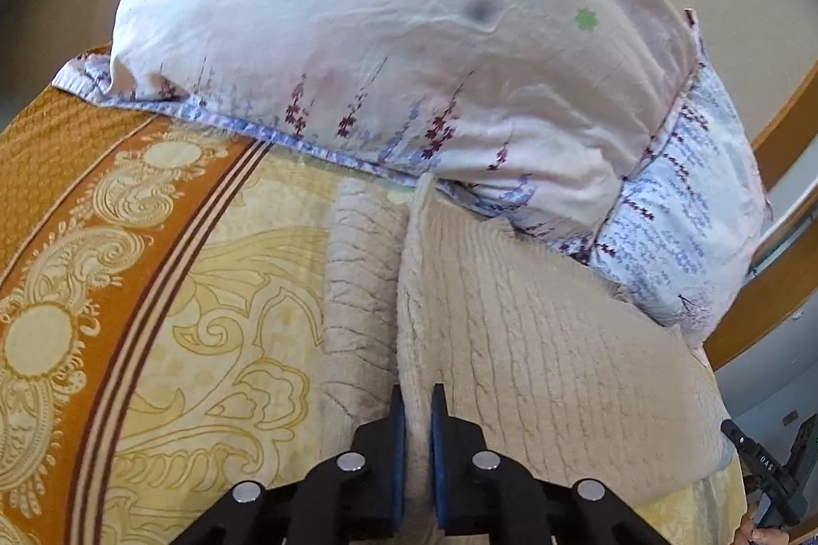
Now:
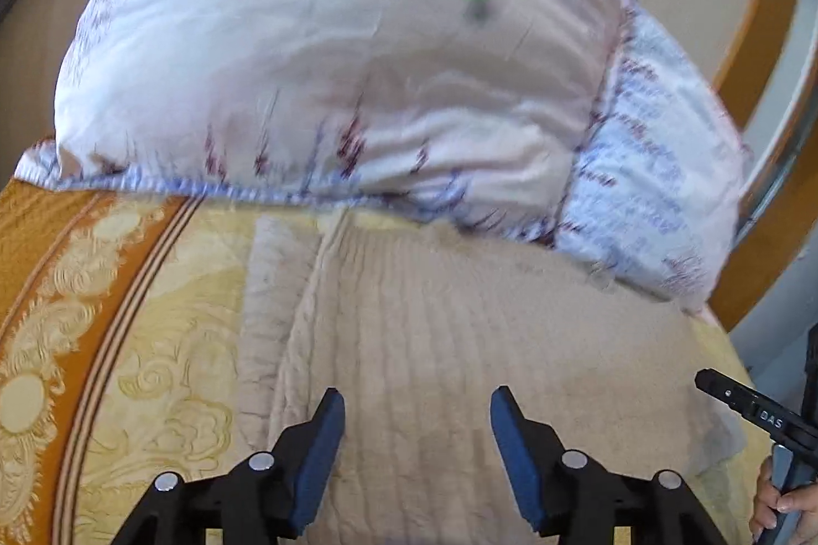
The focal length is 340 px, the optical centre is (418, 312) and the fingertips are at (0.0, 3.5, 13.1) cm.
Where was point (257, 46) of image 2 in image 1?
[377, 6]
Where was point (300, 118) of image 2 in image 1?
[400, 91]
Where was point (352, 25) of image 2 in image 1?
[474, 16]
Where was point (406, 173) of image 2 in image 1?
[483, 168]
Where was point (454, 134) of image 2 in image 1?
[533, 143]
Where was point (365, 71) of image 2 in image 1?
[473, 63]
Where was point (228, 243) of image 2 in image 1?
[299, 198]
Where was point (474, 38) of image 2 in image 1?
[574, 59]
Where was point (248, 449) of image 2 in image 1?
[343, 421]
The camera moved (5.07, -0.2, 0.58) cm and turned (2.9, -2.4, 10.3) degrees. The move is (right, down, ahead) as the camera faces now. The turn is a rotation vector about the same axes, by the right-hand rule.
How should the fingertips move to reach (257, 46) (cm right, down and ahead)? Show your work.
Match in image 1: (377, 6)
Lens distortion: too large to triangulate
Depth ≈ 14.5 cm
Right of the camera ≈ -10.1 cm
Down from the camera ≈ -16.7 cm
Offset = (right, down, depth) - fingertips = (-10.1, -16.7, 14.5) - (0.0, 3.5, 13.1) = (-10.1, -20.2, 1.4) cm
Between the fingers? no
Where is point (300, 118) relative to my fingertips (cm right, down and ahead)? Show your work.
Match in image 1: (400, 91)
Lens distortion: too large to triangulate
Depth ≈ 19.3 cm
Right of the camera ≈ -8.0 cm
Down from the camera ≈ -13.1 cm
Offset = (right, down, depth) - fingertips = (-8.0, -13.1, 19.3) - (0.0, 3.5, 13.1) = (-8.0, -16.6, 6.2) cm
Between the fingers? no
